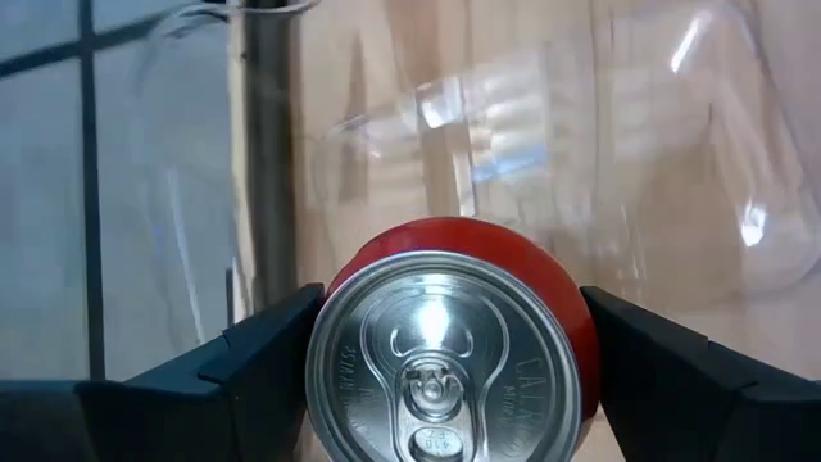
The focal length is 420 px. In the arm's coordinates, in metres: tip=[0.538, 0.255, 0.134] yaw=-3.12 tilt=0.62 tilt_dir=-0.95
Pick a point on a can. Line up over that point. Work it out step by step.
Can: at (452, 367)
Where the gripper would land: (452, 307)
Gap right in the picture ≈ 0.008 m
Gap up in the picture ≈ -0.011 m
Picture right, in the arm's axes = (cos(yaw), sin(yaw)) = (cos(-3.12), sin(-3.12)) = (-1.000, -0.022)
Picture up, in the arm's axes = (-sin(yaw), cos(yaw)) = (0.022, -1.000)
Move = gap right × picture right + gap up × picture up = 0.008 × (-1.000, -0.022) + (-0.011) × (0.022, -1.000) = (-0.008, 0.011) m
Target = tip + move = (0.538, 0.255) + (-0.008, 0.011) = (0.530, 0.266) m
Length of the move = √((-0.008)² + 0.011²) = 0.014 m
Lined up already (within 0.02 m)? 0.014 < 0.02, so yes
